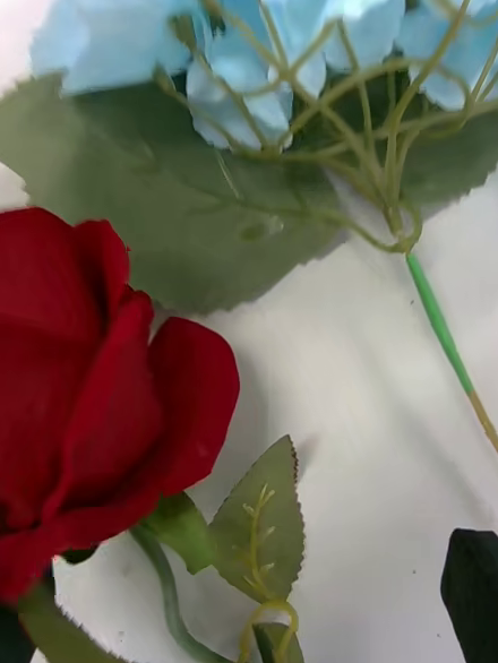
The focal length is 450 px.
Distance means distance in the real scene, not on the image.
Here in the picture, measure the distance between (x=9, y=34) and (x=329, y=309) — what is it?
145 millimetres

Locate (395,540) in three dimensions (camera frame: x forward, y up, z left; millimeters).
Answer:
(146, -69, -48)

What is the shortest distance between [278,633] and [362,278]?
117mm

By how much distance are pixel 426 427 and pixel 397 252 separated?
2.40 inches

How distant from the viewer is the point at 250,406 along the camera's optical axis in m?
0.146

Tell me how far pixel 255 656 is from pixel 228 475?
5.6 cm

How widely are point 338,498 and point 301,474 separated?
1.5 centimetres

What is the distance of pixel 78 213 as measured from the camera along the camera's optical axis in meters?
0.143

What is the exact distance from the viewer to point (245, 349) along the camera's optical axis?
14.7cm

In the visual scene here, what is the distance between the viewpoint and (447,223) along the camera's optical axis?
15.8 centimetres

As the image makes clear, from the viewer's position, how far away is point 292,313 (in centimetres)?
15.0

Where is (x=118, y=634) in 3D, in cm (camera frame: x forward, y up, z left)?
(13.6, -9.3, 4.0)

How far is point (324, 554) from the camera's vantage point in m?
0.144

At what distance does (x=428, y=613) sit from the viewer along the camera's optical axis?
145 mm

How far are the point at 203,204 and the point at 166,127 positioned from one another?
29 millimetres

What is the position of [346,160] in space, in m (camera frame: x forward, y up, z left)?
(0.155, 0.061, -0.035)

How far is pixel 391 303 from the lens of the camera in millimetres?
153

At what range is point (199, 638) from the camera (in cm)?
13.8
